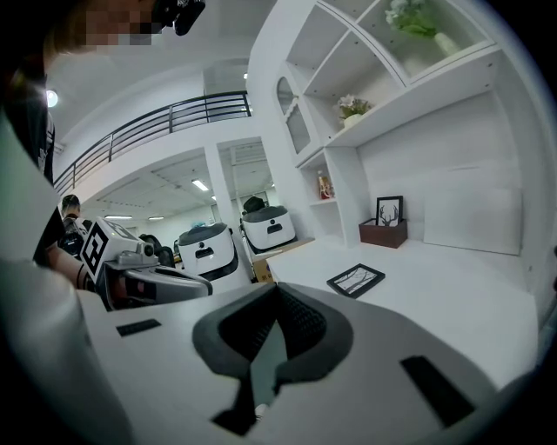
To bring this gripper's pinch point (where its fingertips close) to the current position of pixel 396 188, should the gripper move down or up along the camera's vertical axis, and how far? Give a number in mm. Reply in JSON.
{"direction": "up", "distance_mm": 200}

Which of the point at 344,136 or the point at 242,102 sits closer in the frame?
the point at 344,136

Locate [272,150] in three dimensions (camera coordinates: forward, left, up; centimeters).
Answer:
(180.3, 8.7, 100.9)

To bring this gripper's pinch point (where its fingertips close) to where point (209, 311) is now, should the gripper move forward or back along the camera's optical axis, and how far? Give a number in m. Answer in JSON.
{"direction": "back", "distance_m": 0.054}

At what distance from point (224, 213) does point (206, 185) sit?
7.226 feet

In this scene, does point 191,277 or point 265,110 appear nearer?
point 191,277

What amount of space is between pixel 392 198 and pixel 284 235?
106.9 centimetres

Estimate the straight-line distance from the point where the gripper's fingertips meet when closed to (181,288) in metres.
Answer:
0.097

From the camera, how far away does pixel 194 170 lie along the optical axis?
295.8cm

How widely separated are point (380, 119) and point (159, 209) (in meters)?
4.929

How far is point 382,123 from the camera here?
0.357 m

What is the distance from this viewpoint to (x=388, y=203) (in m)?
0.528

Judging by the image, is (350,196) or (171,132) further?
(171,132)

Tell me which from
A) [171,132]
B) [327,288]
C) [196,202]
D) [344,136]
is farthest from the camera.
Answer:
[196,202]

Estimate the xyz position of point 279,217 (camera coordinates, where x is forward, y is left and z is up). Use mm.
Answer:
(1410, -11, 16)

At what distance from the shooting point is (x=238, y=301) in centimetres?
6.7

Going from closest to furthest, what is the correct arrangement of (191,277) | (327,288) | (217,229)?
1. (191,277)
2. (327,288)
3. (217,229)

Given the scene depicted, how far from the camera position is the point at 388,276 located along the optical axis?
0.318 m

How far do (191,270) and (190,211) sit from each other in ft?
11.000

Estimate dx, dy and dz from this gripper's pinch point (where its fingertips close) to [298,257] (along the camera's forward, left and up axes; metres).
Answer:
(0.565, -0.113, -0.150)

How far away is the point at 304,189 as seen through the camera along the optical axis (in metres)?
0.831

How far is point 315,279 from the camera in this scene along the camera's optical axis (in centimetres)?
44.4

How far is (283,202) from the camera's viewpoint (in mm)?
1990

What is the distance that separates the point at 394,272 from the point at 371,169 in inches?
20.69

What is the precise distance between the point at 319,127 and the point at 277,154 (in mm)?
1247

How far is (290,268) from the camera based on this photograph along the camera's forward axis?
0.586 metres

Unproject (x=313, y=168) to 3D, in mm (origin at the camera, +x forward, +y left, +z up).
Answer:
(830, -234, 342)
